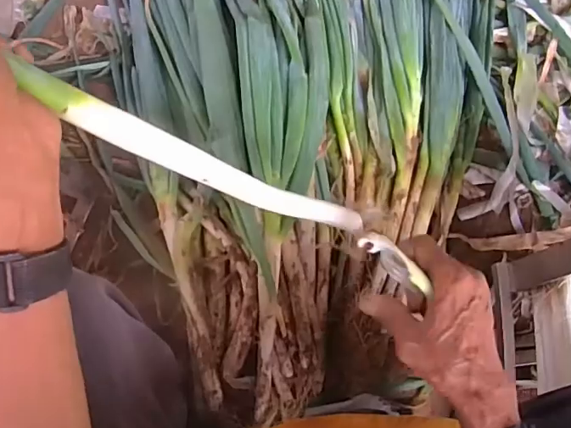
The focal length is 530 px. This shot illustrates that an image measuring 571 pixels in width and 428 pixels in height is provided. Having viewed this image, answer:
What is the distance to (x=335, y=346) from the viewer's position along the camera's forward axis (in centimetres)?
76.8

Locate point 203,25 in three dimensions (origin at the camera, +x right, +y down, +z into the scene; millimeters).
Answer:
(-110, -283, 744)

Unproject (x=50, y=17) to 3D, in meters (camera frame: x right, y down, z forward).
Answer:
(-0.416, -0.379, 0.861)

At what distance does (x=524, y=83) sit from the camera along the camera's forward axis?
97.7 cm

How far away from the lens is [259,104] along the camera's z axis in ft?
2.270

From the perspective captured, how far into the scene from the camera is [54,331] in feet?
0.741

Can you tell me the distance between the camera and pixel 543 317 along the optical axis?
64.5 centimetres

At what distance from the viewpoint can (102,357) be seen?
0.923 ft

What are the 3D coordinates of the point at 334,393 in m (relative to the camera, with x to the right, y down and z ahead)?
(0.085, 0.269, 0.771)

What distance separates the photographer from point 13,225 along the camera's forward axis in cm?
20.5

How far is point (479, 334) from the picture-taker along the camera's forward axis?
36.8 cm

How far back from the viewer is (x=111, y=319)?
0.301m
